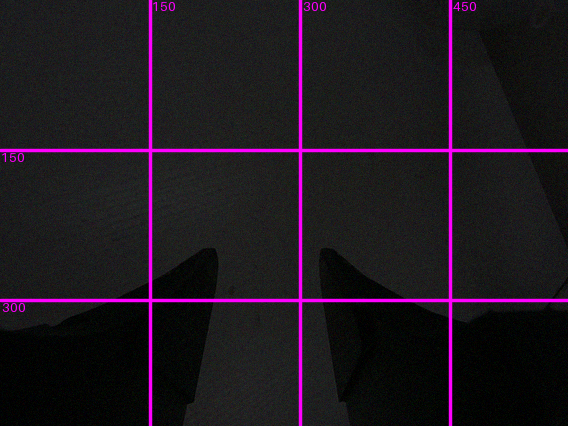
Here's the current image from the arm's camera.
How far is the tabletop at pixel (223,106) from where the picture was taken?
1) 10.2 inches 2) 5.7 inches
1) 10.2 inches
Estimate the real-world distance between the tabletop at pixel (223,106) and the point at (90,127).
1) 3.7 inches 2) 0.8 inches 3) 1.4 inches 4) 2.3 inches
1) 3.7 inches
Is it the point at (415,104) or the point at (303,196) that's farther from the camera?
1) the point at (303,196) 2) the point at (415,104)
2) the point at (415,104)
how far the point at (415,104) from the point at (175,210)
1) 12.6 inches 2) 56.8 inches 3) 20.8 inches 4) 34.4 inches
1) 12.6 inches
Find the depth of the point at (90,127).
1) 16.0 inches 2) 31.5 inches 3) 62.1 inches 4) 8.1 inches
4) 8.1 inches
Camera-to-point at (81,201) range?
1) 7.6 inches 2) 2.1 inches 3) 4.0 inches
1) 7.6 inches
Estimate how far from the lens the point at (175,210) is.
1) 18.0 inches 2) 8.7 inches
2) 8.7 inches
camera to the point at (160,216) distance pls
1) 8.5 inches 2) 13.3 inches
1) 8.5 inches
